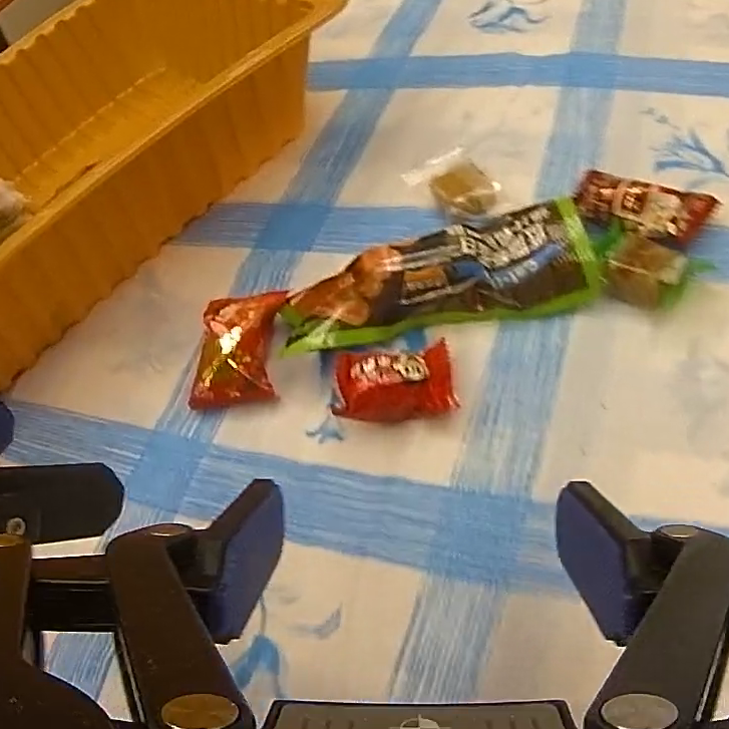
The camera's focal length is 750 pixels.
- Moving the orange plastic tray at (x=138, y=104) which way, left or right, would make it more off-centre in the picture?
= left
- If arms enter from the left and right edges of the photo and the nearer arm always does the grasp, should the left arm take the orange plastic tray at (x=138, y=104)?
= yes
